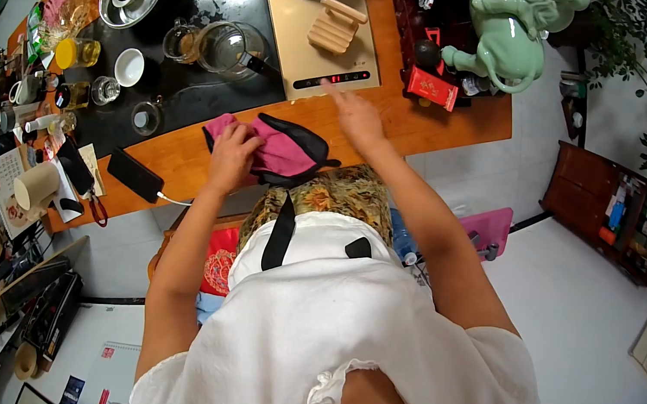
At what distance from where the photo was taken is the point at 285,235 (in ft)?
1.34

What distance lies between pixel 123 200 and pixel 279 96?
49.2 cm

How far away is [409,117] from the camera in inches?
21.95

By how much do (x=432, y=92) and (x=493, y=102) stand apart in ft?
0.81

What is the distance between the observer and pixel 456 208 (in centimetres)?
143.5

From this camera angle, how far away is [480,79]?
410mm

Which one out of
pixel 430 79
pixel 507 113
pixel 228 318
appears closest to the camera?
pixel 228 318

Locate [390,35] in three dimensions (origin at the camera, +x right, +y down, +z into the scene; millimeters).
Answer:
(152, -369, 494)

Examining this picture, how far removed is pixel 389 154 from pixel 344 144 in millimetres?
157

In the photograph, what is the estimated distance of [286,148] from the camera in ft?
1.78

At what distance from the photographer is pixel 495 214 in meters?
1.30

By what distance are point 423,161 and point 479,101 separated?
0.91 metres

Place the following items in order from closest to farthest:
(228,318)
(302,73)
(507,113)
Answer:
1. (228,318)
2. (302,73)
3. (507,113)

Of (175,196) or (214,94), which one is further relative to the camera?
(175,196)

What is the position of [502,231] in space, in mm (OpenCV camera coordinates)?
(1081, 186, 1334)

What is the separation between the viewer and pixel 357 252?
36.8cm

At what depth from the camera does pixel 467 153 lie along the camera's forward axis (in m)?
1.41

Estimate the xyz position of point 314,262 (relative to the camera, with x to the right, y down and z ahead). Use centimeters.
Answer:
(-1.2, 8.1, 34.9)

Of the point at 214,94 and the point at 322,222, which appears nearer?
the point at 322,222

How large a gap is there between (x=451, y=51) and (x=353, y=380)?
530 millimetres

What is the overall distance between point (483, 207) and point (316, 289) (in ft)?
5.18

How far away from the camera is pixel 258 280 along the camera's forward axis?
31.5cm

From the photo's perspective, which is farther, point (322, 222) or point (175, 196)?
point (175, 196)
